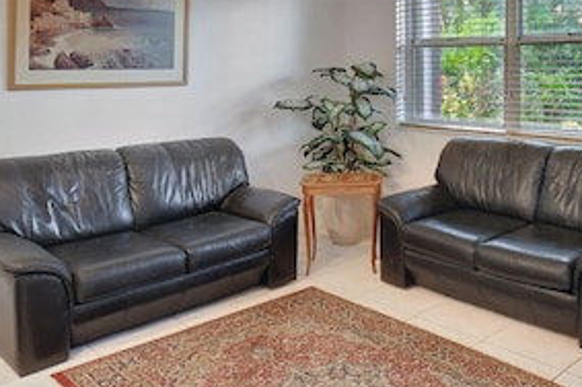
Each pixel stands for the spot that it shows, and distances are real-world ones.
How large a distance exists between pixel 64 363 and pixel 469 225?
2.14 metres

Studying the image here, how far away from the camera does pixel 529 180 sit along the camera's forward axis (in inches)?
139

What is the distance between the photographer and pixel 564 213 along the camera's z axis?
3334 mm

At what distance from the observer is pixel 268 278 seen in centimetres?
386

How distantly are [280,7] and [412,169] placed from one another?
1.64 m

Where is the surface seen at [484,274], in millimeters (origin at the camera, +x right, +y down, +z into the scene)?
(1036, 434, 3188)

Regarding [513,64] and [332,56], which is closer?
[513,64]

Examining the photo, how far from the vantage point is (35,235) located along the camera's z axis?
357cm

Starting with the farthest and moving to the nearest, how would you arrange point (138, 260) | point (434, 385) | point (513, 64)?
point (513, 64) > point (138, 260) > point (434, 385)

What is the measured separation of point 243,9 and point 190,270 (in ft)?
6.72

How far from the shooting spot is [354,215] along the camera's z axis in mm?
4768

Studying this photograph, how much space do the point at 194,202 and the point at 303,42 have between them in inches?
64.0

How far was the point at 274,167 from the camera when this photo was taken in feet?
16.0

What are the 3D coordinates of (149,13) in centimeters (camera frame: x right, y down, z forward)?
(-90, -119, 409)

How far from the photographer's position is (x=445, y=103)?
4470mm

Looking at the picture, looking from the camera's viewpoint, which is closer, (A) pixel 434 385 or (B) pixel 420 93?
(A) pixel 434 385

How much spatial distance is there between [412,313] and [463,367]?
25.7 inches

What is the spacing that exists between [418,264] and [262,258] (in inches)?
36.5

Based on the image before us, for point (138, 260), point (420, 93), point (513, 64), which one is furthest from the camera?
point (420, 93)

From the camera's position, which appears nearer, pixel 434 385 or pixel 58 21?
pixel 434 385

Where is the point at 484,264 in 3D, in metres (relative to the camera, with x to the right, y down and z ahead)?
(1.03, 0.38, 3.16)

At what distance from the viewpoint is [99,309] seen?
10.6 ft

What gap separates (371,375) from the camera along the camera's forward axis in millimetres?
2781
